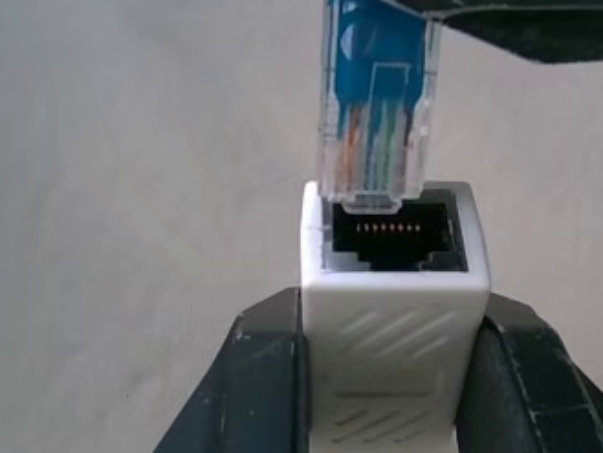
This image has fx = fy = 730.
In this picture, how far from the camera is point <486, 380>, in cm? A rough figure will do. I'd estimate 8 cm.
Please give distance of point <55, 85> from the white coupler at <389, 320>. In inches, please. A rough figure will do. 3 in
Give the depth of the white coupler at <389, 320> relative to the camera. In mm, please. Maybe 80 mm.
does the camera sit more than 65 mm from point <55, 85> yes
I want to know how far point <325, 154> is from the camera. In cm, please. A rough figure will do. That's 7 cm.
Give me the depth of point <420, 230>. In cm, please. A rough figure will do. 8 cm from the camera.
